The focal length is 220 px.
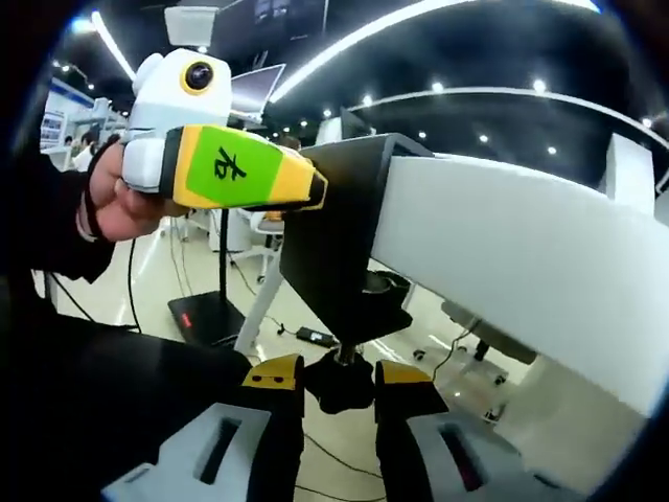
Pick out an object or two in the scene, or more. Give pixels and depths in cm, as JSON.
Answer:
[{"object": "black screw knob", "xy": [340, 379], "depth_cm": 9.4}, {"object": "fixture", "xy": [335, 251], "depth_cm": 6.1}]

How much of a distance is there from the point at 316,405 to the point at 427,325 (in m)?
1.05

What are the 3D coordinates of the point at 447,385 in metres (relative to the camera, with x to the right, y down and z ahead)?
(0.516, 0.666, 0.869)

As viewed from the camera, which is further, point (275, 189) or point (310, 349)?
point (310, 349)

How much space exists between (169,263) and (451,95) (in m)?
4.21

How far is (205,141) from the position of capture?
0.05 meters

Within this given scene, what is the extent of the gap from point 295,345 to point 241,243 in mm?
1202

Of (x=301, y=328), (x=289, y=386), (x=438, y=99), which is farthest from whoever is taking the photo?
(x=438, y=99)

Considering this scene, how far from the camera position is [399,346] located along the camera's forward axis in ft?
3.85

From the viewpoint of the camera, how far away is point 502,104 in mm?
2085

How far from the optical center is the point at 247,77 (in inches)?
22.57

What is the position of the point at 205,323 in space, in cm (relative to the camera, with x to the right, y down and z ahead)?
(-63.3, 32.6, 82.4)

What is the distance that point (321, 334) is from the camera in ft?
3.64

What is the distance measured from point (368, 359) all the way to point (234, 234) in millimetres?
1491

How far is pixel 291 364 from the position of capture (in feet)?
0.30

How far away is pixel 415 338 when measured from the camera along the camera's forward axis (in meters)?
1.28

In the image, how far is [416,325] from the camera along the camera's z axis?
144.0cm

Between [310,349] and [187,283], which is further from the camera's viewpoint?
[187,283]
